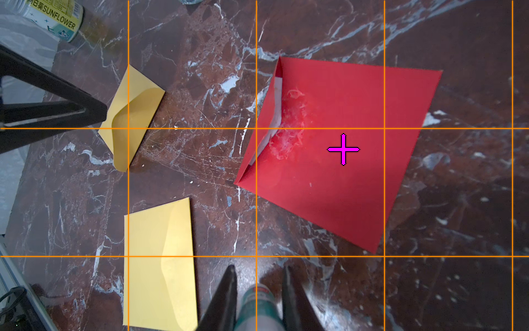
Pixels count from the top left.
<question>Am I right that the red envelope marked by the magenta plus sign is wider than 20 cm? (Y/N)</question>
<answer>N</answer>
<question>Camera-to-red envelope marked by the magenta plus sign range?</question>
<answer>12.8 cm</answer>
